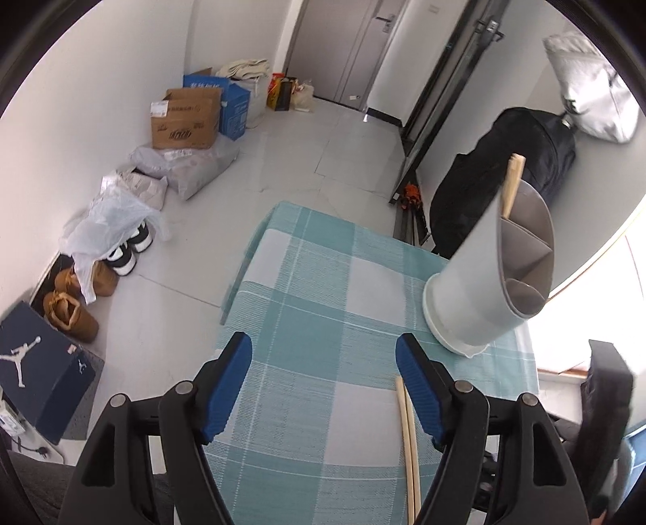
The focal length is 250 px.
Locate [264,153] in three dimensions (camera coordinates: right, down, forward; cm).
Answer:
(-28.8, -60.5, 110.7)

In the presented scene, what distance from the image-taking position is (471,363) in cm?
24.8

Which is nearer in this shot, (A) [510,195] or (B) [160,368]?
(A) [510,195]

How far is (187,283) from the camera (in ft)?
2.108

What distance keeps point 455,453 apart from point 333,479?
0.157 meters

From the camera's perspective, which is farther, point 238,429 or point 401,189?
point 401,189

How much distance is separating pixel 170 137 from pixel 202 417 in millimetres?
1041

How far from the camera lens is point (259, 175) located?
99.7cm

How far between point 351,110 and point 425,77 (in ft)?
2.583

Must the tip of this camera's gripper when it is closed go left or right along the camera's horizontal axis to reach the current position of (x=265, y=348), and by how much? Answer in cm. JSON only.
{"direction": "left", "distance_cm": 4.8}

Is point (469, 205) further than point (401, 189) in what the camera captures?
No

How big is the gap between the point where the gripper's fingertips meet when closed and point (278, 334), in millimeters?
90

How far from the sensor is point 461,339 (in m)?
0.226

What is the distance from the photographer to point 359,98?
190.5cm

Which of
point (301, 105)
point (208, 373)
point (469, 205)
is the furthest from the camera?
point (301, 105)

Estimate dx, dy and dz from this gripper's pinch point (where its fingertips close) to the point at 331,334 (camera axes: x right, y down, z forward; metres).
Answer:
(0.009, 0.020, 0.095)

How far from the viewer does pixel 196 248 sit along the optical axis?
0.714 meters

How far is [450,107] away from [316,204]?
2.225 ft

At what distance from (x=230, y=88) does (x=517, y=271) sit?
1.264 metres

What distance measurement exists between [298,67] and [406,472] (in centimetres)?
265.9

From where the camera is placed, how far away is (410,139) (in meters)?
1.790

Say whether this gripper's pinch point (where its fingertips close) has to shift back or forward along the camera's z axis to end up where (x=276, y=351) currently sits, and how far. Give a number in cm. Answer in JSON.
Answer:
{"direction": "forward", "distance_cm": 7.1}

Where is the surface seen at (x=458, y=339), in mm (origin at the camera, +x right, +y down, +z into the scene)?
(143, 67, 229)

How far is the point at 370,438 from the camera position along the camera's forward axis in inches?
6.96

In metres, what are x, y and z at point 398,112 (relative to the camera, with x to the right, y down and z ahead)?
(0.723, -1.544, 1.908)

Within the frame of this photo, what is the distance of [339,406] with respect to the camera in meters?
0.188

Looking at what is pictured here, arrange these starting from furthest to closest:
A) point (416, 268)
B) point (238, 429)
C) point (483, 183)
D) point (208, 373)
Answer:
point (483, 183), point (416, 268), point (238, 429), point (208, 373)
